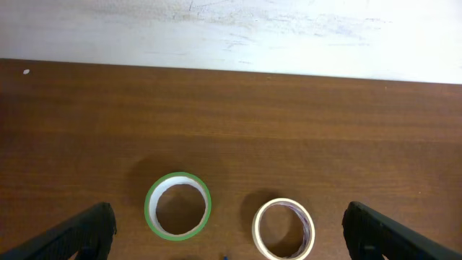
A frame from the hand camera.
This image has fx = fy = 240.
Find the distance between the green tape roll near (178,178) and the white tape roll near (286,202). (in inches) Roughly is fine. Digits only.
7
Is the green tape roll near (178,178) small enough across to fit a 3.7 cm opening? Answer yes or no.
no
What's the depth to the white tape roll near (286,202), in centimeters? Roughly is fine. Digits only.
36
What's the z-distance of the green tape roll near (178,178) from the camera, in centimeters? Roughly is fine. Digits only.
33
